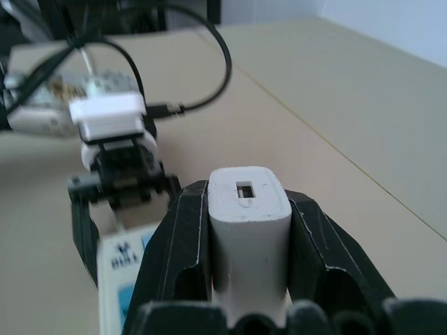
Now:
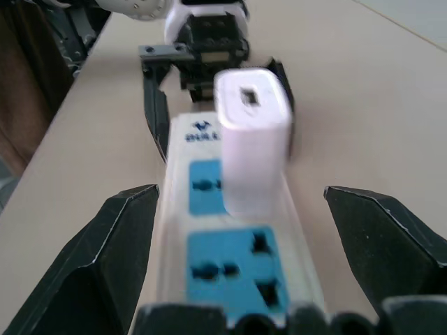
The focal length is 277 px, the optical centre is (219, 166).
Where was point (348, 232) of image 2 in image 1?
on the gripper
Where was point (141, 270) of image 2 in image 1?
on the gripper
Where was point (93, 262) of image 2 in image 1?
on the gripper
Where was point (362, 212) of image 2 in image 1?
on the gripper
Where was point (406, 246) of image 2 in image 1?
on the gripper
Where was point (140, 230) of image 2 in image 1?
on the gripper
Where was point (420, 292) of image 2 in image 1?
on the gripper
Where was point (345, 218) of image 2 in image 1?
on the gripper
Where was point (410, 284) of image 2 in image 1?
on the gripper
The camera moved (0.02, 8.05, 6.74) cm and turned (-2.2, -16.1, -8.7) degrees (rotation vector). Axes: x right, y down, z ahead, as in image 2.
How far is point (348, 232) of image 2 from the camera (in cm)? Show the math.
Match in image 1: it moves with the camera, so can't triangulate
Estimated depth ~ 8.7 cm
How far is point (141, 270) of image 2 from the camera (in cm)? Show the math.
Match in image 1: it moves with the camera, so can't triangulate
Estimated depth ~ 7.9 cm
